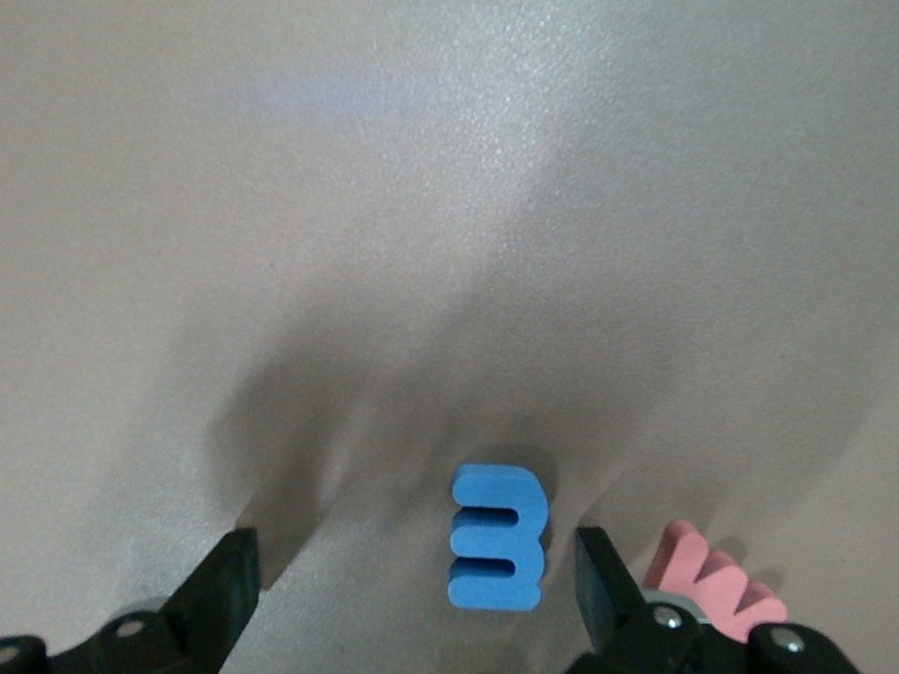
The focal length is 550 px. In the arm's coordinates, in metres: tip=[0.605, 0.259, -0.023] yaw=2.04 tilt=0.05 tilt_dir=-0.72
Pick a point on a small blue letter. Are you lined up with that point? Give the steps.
Small blue letter: pixel (499, 538)
Where the gripper would land: (416, 537)
Gap right in the picture: about 0.023 m
Gap up in the picture: about 0.012 m
Picture right, in the arm's axes = (cos(yaw), sin(yaw)) = (cos(2.04), sin(2.04)) = (-0.452, 0.892)
Picture up, in the arm's axes = (-sin(yaw), cos(yaw)) = (-0.892, -0.452)
Move = gap right * picture right + gap up * picture up = 0.023 * (-0.452, 0.892) + 0.012 * (-0.892, -0.452) = (-0.021, 0.015) m
Target = tip + move = (0.605, 0.259) + (-0.021, 0.015) = (0.584, 0.274) m
Length of the move = sqrt((-0.021)^2 + 0.015^2) = 0.026 m
Lined up (within 0.02 m)? 0.026 >= 0.02, so no
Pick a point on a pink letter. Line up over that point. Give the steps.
Pink letter: pixel (717, 582)
Where the gripper would land: (416, 537)
Gap right in the picture: about 0.079 m
Gap up in the picture: about 0.000 m
Picture right, in the arm's axes = (cos(yaw), sin(yaw)) = (cos(2.04), sin(2.04)) = (-0.452, 0.892)
Picture up, in the arm's axes = (-sin(yaw), cos(yaw)) = (-0.892, -0.452)
Move = gap right * picture right + gap up * picture up = 0.079 * (-0.452, 0.892) + 0.000 * (-0.892, -0.452) = (-0.036, 0.070) m
Target = tip + move = (0.605, 0.259) + (-0.036, 0.070) = (0.569, 0.329) m
Length of the move = sqrt((-0.036)^2 + 0.070^2) = 0.079 m
Already lined up (within 0.02 m)? 0.079 >= 0.02, so no
